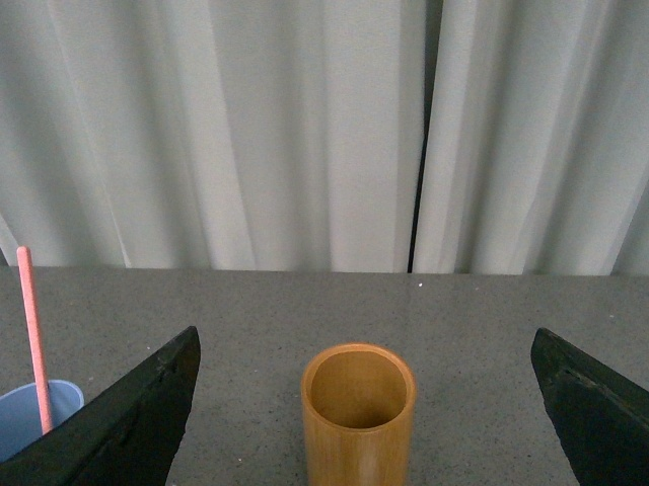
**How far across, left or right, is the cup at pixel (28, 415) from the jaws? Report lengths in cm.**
24.3 centimetres left

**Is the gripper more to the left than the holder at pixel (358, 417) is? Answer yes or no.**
yes

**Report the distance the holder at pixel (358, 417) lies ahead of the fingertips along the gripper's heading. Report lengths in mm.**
about 145 millimetres

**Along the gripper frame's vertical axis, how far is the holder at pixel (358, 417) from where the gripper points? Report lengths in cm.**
22.2 centimetres down

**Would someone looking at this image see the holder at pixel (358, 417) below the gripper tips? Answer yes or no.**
yes

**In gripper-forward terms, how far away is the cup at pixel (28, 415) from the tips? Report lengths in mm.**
about 131 millimetres

